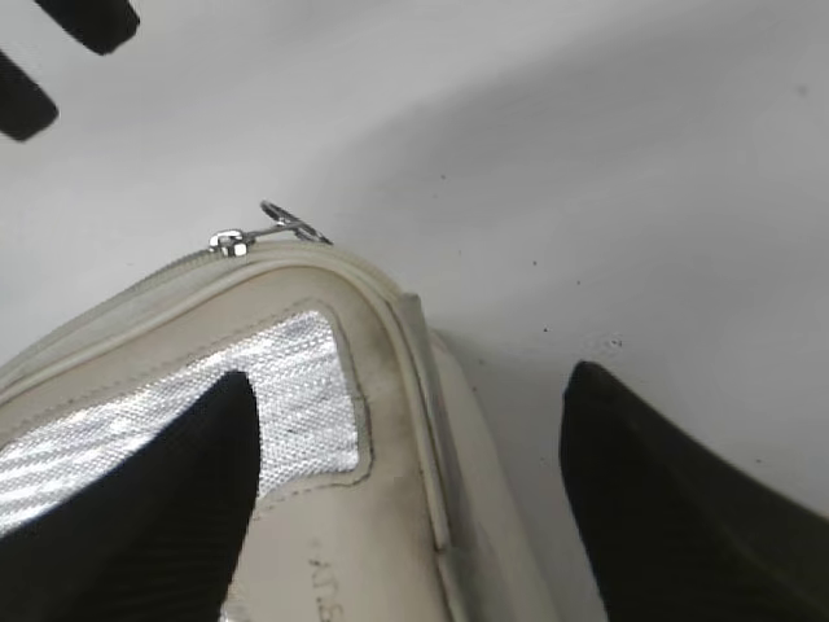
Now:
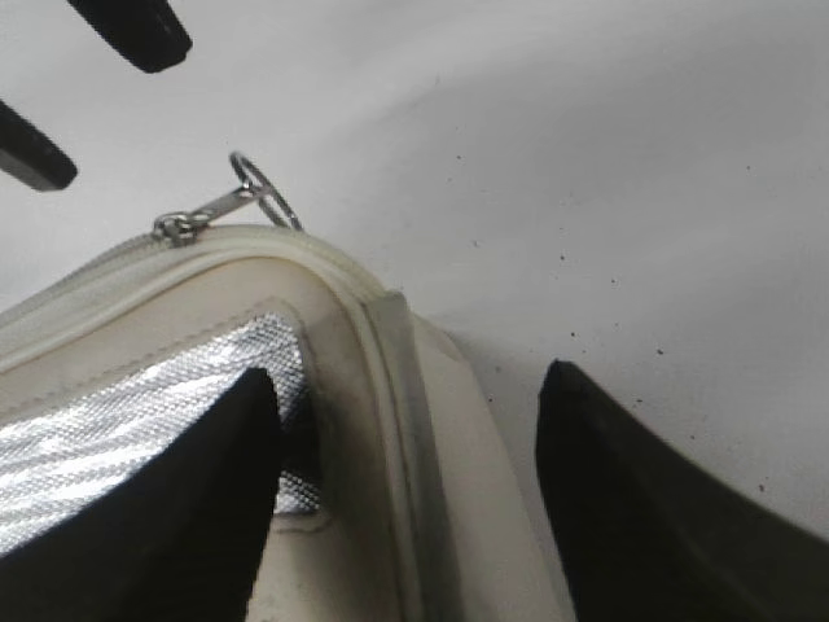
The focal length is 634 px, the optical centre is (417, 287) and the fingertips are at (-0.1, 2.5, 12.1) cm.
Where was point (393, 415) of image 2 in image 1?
[418, 388]
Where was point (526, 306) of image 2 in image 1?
[504, 306]
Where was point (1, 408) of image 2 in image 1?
[75, 397]
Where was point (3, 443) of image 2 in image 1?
[77, 426]
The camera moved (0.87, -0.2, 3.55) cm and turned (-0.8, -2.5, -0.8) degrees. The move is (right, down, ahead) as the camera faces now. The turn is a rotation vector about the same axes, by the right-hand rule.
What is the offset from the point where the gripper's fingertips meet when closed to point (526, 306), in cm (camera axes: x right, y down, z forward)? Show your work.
In image 1: (504, 306)
Lens distortion: small
Corrected for the turn = (504, 306) rotated by (0.8, 2.5, 0.8) degrees = (532, 299)
Parallax in y = 299 − 306 = -7 px, too small to triangulate
Depth ≈ 23.9 cm
Right of the camera = (x − centre x) × depth / focal length = (526 − 417) × 23.9 / 634 = 4.1 cm
Down from the camera = (y − centre y) × depth / focal length = (306 − 287) × 23.9 / 634 = 0.7 cm
Offset = (right, down, depth) − fingertips = (4.1, 0.7, 23.9) − (-0.1, 2.5, 12.1) = (4.2, -1.8, 11.8) cm
Between the fingers? no
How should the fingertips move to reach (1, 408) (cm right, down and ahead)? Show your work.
In image 1: (75, 397)
Lens distortion: small
Corrected for the turn = (75, 397) rotated by (0.8, 2.5, 0.8) degrees = (109, 381)
Parallax in x = 109 − 1 = 108 px
Pixels from centre = 109 − 417 = -308 px
Depth = (focal length × move right − pixels from centre × move ahead) / parallax = (634 × 0.87 − (-308) × 3.55) / 108 = (551.58 − (-1093.4)) / 108 = 1644.98 / 108 = 15.2 cm
Right of the camera = (x − centre x) × depth / focal length = (1 − 417) × 15.2 / 634 = -10.0 cm
Down from the camera = (y − centre y) × depth / focal length = (408 − 287) × 15.2 / 634 = 2.9 cm
Offset = (right, down, depth) − fingertips = (-10.0, 2.9, 15.2) − (-0.1, 2.5, 12.1) = (-9.9, 0.4, 3.1) cm
Between the fingers? no
